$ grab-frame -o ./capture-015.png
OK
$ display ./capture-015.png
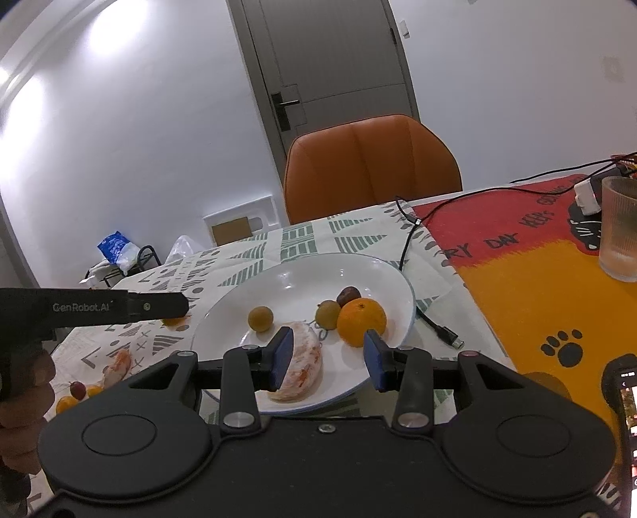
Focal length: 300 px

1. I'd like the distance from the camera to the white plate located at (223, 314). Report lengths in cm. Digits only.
29.8
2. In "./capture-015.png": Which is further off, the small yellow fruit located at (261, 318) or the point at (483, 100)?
point at (483, 100)
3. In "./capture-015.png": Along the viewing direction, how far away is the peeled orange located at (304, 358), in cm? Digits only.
22.2
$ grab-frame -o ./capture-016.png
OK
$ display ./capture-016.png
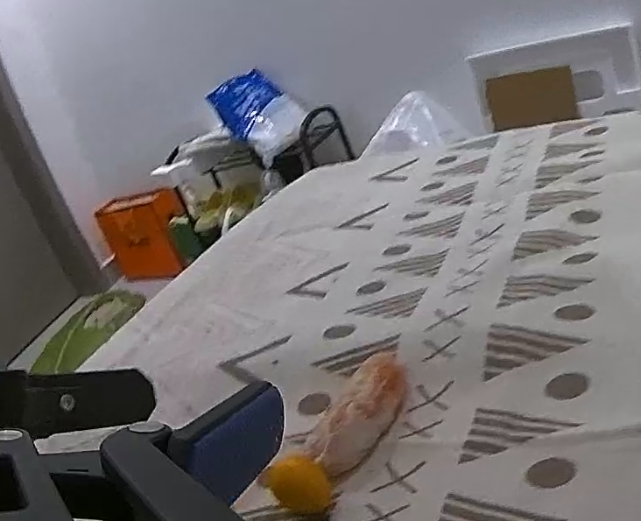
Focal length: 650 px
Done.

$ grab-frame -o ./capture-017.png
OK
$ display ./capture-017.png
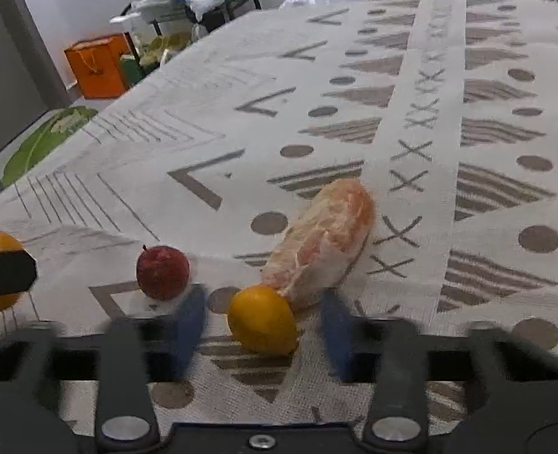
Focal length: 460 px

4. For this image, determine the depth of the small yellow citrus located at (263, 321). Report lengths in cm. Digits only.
16.0
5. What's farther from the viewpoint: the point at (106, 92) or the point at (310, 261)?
point at (106, 92)
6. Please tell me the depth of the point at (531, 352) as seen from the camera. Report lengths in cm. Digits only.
7.7
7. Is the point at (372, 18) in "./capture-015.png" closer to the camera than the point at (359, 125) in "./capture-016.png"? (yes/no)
yes
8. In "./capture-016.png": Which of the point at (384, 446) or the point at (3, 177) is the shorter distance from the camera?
point at (384, 446)
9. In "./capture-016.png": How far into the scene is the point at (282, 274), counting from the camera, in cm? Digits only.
46.1
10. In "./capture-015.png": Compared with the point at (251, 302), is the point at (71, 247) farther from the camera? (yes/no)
yes
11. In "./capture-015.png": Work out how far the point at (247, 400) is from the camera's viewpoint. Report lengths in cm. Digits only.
6.3
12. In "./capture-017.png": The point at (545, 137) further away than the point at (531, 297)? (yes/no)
yes
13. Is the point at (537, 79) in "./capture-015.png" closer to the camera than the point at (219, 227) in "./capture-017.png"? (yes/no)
no
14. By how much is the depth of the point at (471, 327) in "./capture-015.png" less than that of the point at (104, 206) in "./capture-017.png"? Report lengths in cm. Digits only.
4.3
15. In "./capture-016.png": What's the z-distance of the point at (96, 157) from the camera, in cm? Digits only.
269.4
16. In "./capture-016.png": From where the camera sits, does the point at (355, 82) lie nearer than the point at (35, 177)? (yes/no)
yes
